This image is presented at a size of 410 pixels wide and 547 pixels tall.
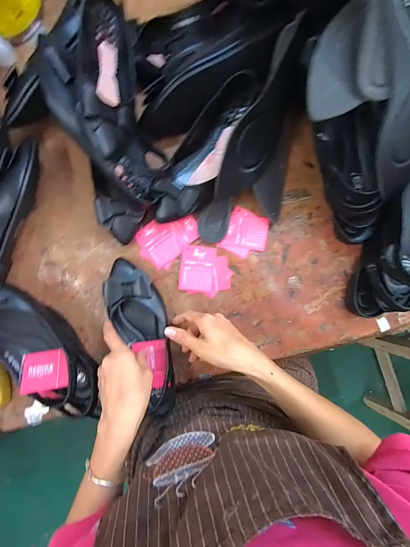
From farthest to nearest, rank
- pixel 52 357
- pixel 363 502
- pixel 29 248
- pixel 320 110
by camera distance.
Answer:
pixel 29 248 → pixel 52 357 → pixel 320 110 → pixel 363 502

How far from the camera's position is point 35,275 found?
465 millimetres

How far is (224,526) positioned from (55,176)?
0.518 meters

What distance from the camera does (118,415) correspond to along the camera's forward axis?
1.090ft

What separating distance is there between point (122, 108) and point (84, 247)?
21.8cm

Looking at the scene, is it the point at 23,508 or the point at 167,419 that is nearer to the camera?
the point at 167,419

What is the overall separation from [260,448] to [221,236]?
1.009ft

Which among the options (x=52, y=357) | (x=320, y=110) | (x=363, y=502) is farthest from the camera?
(x=52, y=357)

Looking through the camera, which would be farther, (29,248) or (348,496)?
(29,248)

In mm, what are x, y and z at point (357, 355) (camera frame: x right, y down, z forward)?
(611, 337, 1144)

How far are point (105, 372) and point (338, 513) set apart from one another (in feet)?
0.937

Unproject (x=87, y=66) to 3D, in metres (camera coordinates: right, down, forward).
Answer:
(-0.156, -0.271, 0.376)

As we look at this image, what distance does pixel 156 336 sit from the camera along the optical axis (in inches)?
17.77

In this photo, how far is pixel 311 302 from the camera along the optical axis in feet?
1.545

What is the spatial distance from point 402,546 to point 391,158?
373 millimetres

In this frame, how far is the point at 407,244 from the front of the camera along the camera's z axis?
0.423m

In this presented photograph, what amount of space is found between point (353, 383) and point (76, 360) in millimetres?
1124

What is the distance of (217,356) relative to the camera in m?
0.359

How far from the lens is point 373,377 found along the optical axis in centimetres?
113.2

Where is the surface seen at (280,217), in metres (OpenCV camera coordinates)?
(0.124, -0.091, 0.478)

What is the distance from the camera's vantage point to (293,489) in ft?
0.683

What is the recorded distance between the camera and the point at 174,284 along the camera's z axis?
47.2cm
